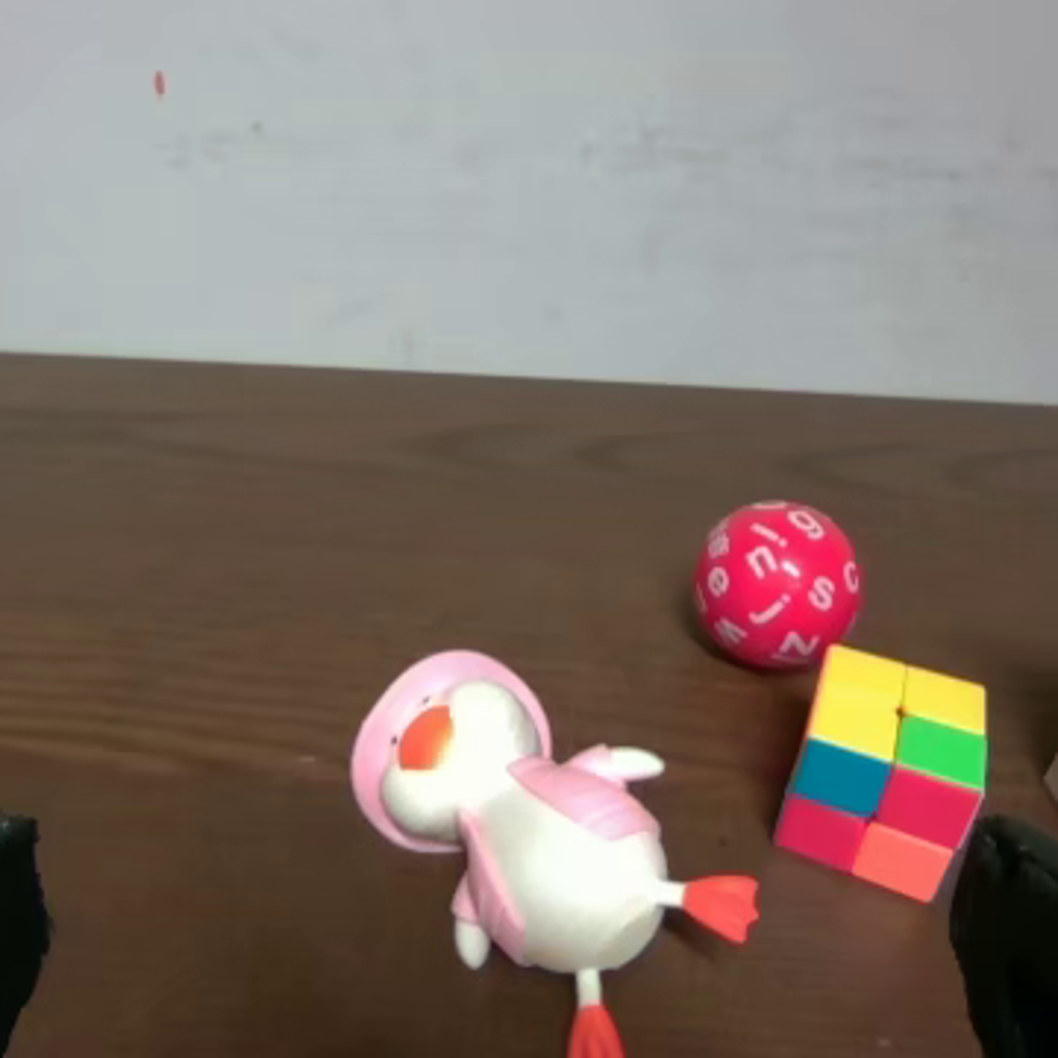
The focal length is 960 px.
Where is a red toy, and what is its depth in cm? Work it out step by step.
Position in the image: (777, 577)
Endpoints: (777, 501), (777, 665)
Size in pixels = 665 - 501 = 164 px
Physical size: about 6.2 cm
Depth = focal length * physical size / size in pixels = 960 * 6.2 / 164 = 36.3 cm
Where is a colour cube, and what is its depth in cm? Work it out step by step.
Position in the image: (886, 783)
Endpoints: (860, 877), (919, 671)
Size in pixels = sqrt((919 - 860)^2 + (877 - 671)^2) = 214 px
Physical size: about 6.6 cm
Depth = focal length * physical size / size in pixels = 960 * 6.6 / 214 = 29.6 cm
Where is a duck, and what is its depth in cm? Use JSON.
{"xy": [568, 894], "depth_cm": 24.1}
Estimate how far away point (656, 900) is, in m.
0.244
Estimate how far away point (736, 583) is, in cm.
35.2
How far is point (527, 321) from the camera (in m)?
0.589
